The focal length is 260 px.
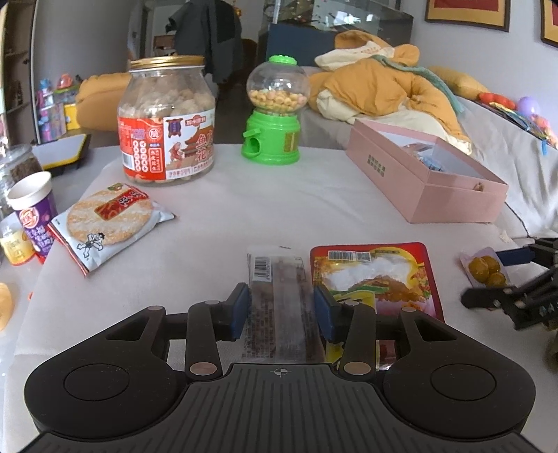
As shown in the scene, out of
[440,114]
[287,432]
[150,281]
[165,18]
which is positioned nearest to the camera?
[287,432]

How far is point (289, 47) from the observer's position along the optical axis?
1244mm

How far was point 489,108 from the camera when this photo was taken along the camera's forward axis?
2.595 feet

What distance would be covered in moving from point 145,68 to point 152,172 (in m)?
0.12

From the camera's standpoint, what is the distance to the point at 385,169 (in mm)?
319

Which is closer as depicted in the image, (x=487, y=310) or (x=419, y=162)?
(x=487, y=310)

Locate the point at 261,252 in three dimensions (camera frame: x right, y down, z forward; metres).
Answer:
(-0.015, 0.017, 0.208)

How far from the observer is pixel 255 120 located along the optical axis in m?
0.33

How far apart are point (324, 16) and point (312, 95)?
79.7 cm

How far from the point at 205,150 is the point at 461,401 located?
308mm

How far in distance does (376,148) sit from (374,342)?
0.32 metres

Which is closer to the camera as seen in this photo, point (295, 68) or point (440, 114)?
point (295, 68)

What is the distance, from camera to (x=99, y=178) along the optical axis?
0.896 ft

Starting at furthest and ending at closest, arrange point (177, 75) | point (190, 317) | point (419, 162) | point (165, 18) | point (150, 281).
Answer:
point (165, 18) > point (419, 162) > point (177, 75) > point (150, 281) > point (190, 317)

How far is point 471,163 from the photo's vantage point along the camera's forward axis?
0.36 metres

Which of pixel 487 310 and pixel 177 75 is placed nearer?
pixel 487 310

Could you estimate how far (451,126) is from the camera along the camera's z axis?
31.87 inches

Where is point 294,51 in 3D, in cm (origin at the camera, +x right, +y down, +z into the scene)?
(8.0, -103.9, 126.4)

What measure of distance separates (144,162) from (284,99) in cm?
18.8

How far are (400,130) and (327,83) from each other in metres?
0.69

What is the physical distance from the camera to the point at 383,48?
100.1cm

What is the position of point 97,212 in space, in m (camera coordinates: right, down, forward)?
(-0.158, -0.015, 0.187)

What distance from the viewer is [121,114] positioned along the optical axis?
0.23 m
